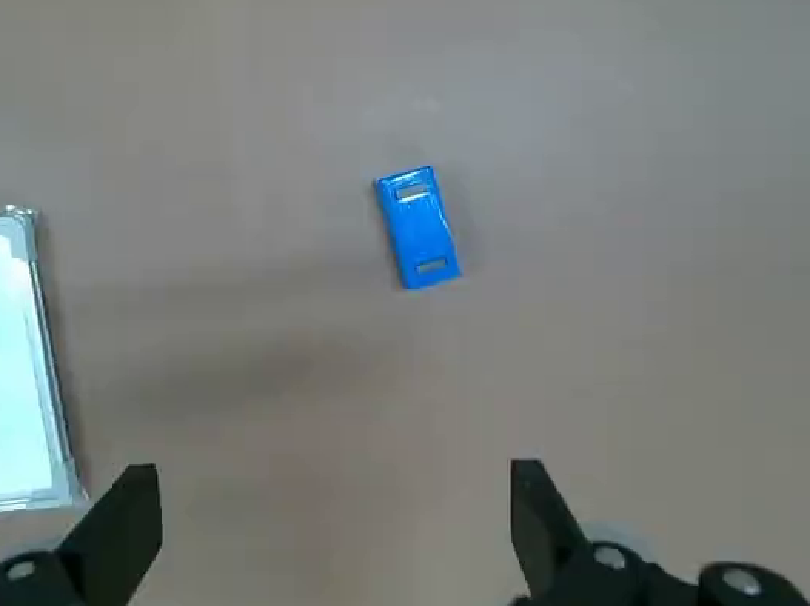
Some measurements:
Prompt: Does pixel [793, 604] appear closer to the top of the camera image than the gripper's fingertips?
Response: No

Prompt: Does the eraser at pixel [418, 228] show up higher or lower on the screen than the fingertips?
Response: Higher

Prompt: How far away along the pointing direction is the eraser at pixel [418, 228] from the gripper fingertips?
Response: Approx. 0.401 m

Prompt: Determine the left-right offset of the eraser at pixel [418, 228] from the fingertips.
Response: Right: 0.048 m

